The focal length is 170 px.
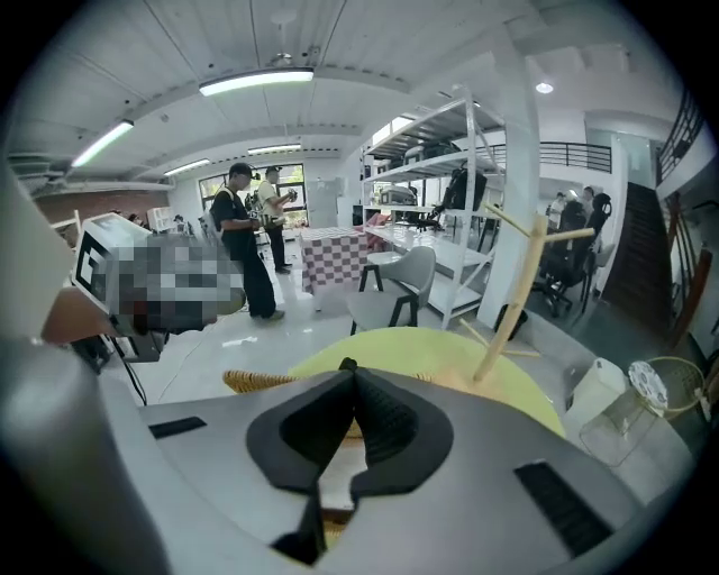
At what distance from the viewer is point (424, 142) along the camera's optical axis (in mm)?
1648

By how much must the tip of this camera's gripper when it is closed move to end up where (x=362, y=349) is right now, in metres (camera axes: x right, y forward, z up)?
(0.017, 0.308, -0.118)

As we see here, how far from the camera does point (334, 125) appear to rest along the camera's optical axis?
9.303 feet

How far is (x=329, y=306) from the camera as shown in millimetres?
1911

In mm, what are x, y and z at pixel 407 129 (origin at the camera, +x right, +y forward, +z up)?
(498, 1343, 1554)

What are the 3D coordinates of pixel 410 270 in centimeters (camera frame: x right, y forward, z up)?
(34.8, 110.0, 8.4)

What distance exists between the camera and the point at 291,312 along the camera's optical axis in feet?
5.88

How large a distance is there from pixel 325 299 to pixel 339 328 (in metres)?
0.56

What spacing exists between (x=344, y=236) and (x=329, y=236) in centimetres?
14.6

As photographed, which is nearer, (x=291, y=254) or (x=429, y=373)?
(x=429, y=373)

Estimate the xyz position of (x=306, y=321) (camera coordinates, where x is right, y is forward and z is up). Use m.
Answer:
(-0.526, 1.654, -0.396)

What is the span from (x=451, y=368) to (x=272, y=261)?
12.331 ft

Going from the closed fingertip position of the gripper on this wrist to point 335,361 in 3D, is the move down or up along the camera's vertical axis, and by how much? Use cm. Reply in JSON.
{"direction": "down", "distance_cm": 13.4}

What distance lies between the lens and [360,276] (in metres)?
1.77

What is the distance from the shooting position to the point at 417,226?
3.13 meters

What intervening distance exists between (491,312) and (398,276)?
1051 millimetres

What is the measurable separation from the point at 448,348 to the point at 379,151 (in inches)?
103.08

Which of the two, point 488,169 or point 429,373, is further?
point 488,169

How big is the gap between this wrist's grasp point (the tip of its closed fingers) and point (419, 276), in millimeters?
997

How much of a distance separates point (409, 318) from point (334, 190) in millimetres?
5097

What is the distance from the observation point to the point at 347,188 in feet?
16.25

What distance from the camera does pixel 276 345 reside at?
4.455ft

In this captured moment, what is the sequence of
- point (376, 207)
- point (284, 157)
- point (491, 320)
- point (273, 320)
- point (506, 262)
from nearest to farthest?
point (506, 262)
point (491, 320)
point (273, 320)
point (376, 207)
point (284, 157)

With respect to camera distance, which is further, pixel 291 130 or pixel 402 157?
pixel 291 130

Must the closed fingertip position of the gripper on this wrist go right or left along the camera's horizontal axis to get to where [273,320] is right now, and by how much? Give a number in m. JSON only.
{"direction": "left", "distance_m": 0.882}

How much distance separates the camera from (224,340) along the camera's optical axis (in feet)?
4.39

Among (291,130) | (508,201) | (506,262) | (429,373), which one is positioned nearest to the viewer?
(429,373)
